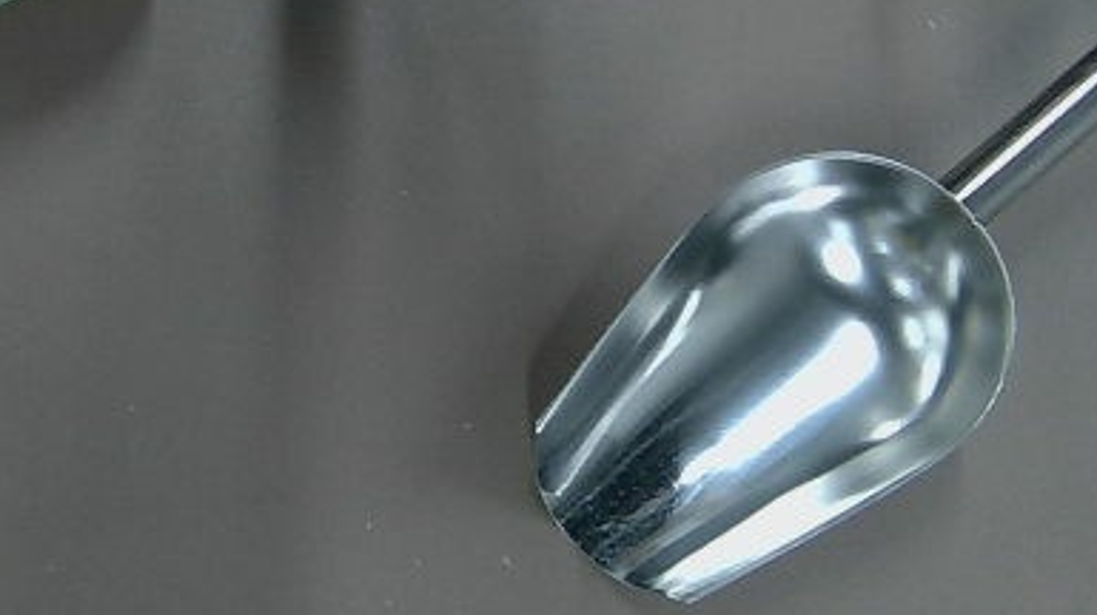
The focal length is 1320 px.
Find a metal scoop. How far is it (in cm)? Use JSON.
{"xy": [813, 351], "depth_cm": 39.5}
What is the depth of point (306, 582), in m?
0.408
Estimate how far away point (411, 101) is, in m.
0.437
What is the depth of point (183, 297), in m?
0.425
